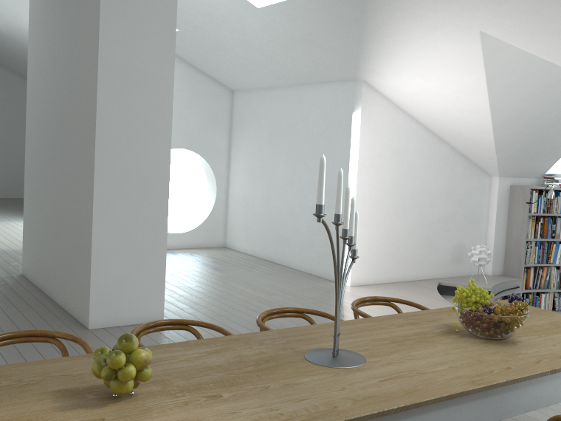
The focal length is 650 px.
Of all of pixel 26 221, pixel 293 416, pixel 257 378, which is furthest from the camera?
pixel 26 221

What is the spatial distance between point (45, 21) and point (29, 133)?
137cm

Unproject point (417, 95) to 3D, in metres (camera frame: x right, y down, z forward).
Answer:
(1.67, -1.40, 7.88)

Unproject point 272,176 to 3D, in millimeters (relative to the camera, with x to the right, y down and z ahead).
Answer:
(-126, -509, 9900)

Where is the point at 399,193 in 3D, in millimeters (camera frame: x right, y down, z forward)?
(1587, -231, 8649)

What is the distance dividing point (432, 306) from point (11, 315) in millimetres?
4411

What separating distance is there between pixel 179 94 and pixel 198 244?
2441 mm

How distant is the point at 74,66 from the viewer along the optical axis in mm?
6248

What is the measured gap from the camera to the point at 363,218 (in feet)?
27.4

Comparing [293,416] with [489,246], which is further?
[489,246]

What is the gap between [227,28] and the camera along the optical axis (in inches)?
328

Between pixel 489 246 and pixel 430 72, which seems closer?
pixel 430 72

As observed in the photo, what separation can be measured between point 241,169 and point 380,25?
4.59m

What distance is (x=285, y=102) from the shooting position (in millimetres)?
9588

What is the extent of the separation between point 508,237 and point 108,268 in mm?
6263

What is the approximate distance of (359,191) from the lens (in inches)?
325

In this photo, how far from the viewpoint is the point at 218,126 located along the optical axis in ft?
35.5

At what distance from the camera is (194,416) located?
7.01 ft

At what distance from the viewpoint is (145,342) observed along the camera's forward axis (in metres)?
5.58

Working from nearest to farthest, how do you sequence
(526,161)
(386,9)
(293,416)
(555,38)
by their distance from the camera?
(293,416) → (555,38) → (386,9) → (526,161)

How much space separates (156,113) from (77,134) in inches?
31.3

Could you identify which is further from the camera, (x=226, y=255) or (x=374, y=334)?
(x=226, y=255)

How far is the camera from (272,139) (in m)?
9.89
